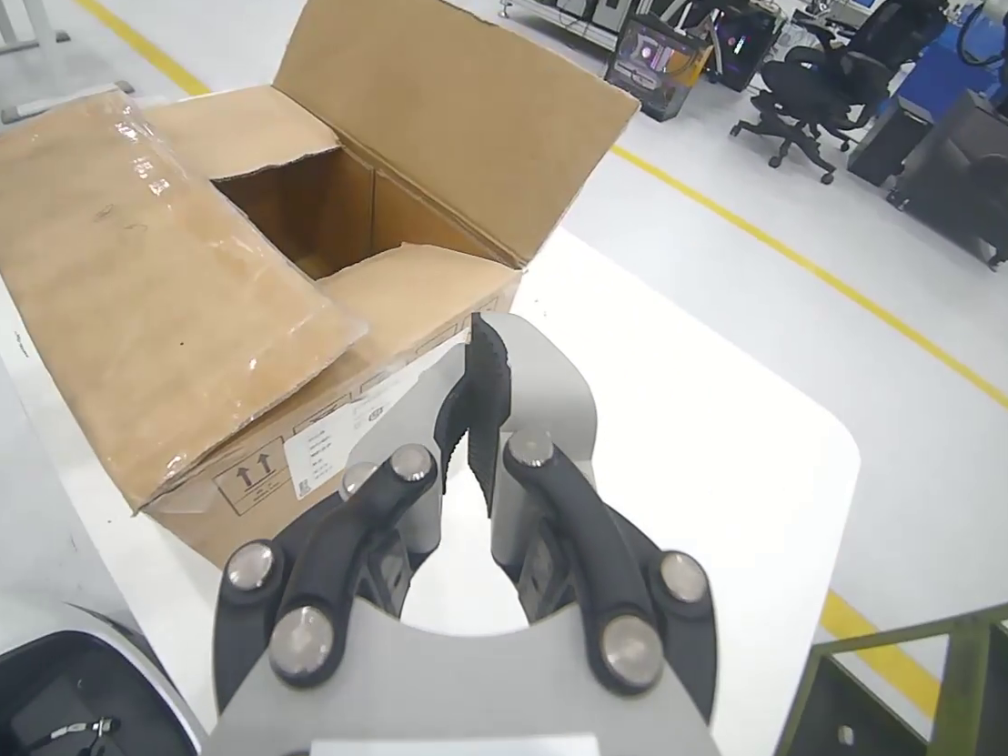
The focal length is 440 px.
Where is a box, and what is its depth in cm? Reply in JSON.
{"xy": [227, 275], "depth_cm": 22.8}
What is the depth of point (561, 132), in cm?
27.5
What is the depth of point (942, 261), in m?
2.152
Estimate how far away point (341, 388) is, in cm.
21.8
